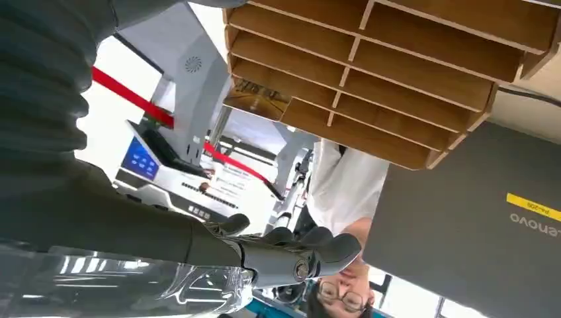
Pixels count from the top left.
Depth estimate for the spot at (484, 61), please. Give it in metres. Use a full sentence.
Along the camera's viewing axis, the spot at (484, 61) is 0.179 m out.
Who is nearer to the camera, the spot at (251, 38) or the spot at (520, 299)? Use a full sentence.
Of the spot at (251, 38) and the spot at (520, 299), the shallower in depth is the spot at (251, 38).
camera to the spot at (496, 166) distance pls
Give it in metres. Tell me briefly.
The scene depth at the spot at (496, 166) is 0.368 m.
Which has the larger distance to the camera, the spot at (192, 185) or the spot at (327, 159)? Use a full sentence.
Between the spot at (327, 159) and the spot at (192, 185), the one that lies farther from the camera is the spot at (192, 185).
